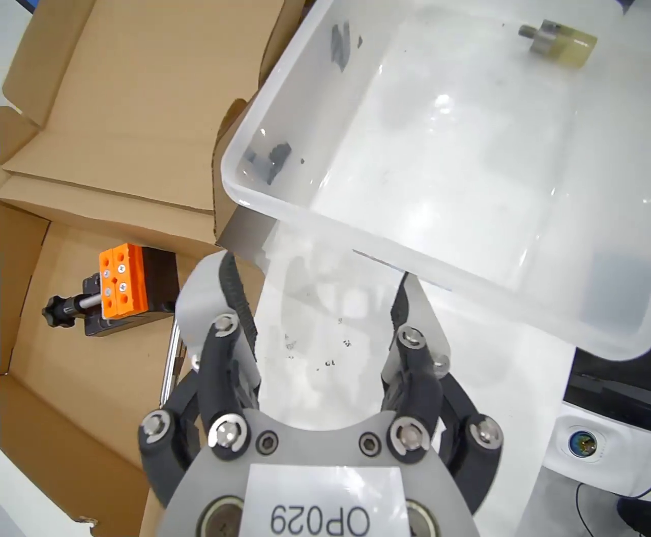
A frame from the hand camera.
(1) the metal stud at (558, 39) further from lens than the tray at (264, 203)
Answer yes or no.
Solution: Yes.
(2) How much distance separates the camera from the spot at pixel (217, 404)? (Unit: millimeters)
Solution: Around 66 millimeters.
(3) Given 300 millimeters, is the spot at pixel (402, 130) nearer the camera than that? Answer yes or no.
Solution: Yes.
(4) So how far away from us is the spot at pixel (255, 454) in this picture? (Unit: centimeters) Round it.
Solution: Around 6 centimeters.
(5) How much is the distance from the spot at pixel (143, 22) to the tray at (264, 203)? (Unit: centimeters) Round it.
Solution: Around 30 centimeters.
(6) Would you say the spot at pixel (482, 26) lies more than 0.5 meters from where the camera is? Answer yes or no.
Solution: No.
